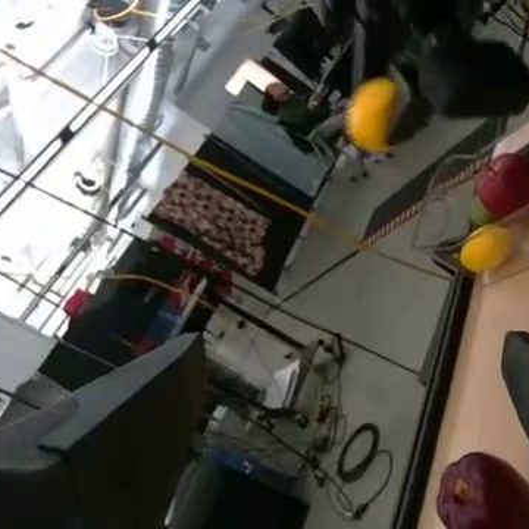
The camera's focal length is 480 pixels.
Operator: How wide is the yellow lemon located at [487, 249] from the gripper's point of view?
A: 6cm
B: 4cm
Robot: A
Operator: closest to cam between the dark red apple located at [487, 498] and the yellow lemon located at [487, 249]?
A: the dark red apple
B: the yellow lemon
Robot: A
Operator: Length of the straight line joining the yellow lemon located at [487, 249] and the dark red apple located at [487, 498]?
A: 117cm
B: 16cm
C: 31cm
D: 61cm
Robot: C
